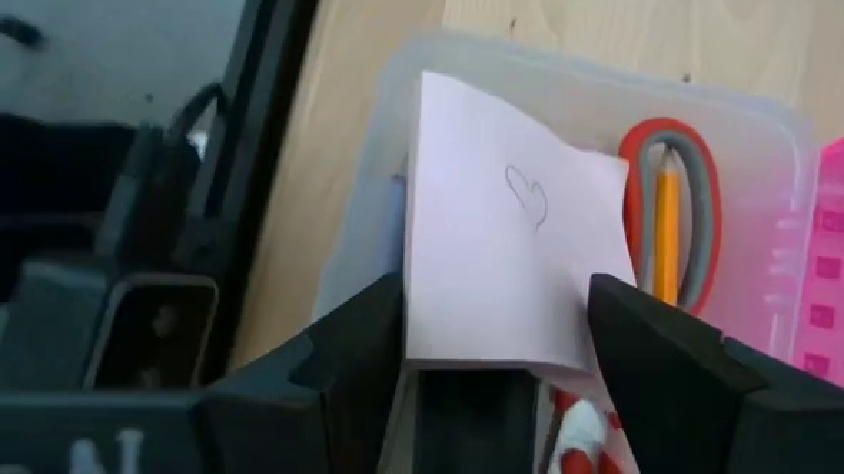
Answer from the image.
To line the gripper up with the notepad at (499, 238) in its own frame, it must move 1.2 cm up.
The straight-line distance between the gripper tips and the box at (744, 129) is 11.7 cm.
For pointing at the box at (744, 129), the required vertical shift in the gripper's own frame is up.
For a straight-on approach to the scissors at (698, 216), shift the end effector 6.7 cm to the right and 0.4 cm up.
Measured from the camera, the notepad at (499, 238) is 11.1 cm away.
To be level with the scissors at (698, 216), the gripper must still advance 4.4 cm.
